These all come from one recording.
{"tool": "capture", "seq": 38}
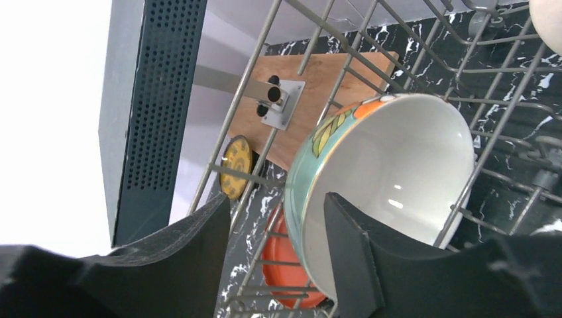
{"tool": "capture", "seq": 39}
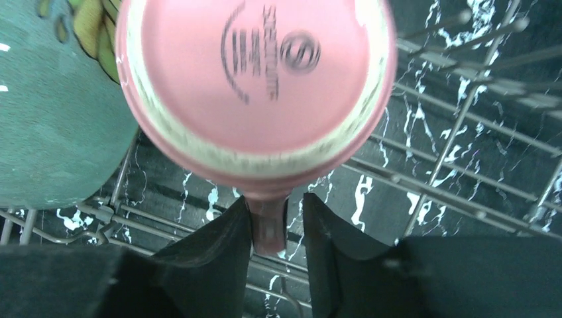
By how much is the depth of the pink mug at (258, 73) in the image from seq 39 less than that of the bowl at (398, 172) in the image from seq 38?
156 mm

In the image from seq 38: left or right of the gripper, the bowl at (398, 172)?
Right

